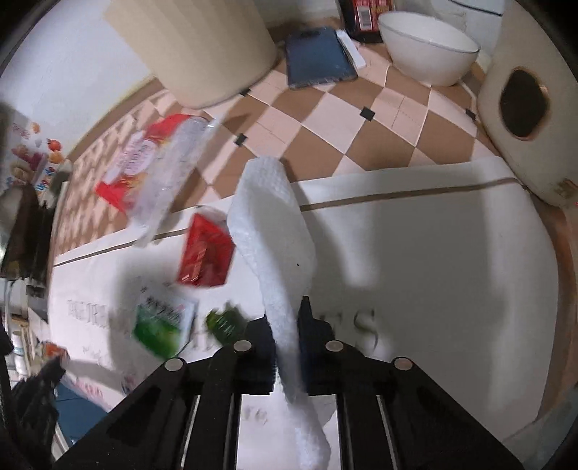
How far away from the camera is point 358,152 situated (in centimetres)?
15.7

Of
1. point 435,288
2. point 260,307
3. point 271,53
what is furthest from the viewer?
point 271,53

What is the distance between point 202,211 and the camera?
182mm

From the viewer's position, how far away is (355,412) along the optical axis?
0.046 m

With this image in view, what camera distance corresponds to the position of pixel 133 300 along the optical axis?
0.594 feet

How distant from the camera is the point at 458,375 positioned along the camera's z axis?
0.092 meters

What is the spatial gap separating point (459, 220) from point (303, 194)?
11.5cm

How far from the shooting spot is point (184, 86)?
0.647 ft

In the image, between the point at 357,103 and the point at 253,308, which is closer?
the point at 253,308

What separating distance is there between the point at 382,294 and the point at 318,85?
201mm

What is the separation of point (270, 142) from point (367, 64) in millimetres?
150

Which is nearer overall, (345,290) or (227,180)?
(345,290)

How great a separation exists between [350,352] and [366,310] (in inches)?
2.22

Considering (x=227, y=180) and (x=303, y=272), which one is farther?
(x=227, y=180)

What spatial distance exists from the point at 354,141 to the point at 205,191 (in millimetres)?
133

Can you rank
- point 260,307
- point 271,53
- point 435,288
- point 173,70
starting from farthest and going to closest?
point 271,53, point 173,70, point 260,307, point 435,288

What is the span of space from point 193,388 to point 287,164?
0.159m

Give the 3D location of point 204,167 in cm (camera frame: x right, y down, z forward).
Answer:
(-8.1, -6.6, 19.8)

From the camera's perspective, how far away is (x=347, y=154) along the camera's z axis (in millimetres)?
159

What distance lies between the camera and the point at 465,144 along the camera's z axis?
13.1cm

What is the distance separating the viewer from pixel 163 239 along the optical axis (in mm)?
188

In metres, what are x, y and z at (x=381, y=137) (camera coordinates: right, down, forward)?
(0.073, -0.078, 0.155)

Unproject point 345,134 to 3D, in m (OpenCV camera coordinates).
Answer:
(0.045, -0.081, 0.165)
